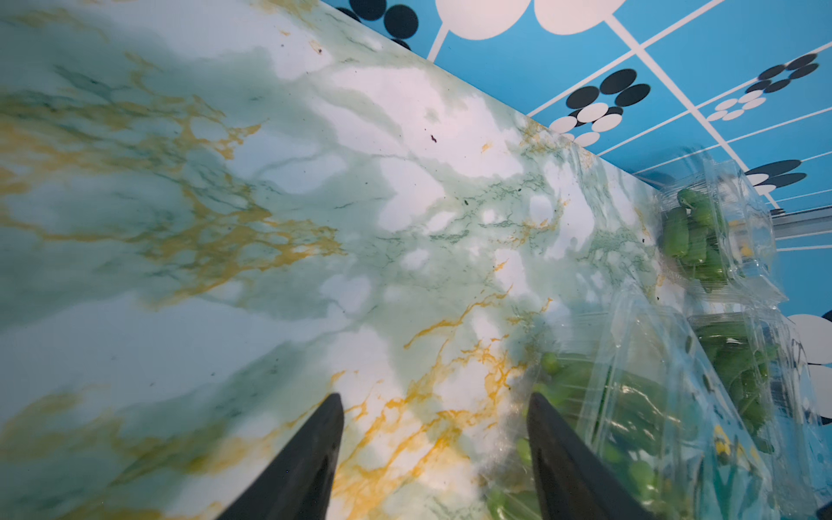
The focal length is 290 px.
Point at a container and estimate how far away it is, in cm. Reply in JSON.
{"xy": [717, 235], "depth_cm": 32.0}
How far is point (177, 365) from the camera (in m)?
0.093
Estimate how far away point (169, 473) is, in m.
0.088
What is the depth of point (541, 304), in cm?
20.2
